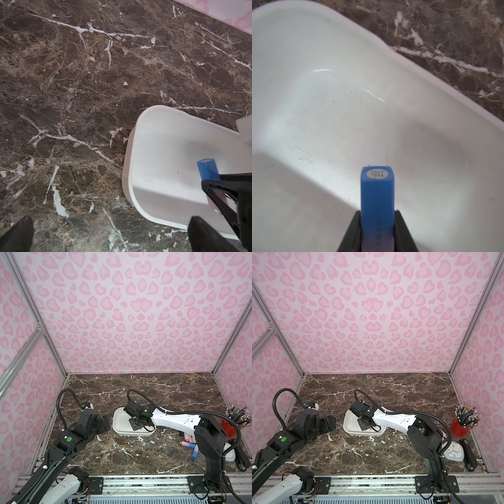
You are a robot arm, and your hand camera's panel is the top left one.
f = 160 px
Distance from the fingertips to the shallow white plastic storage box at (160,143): 24.6 cm.
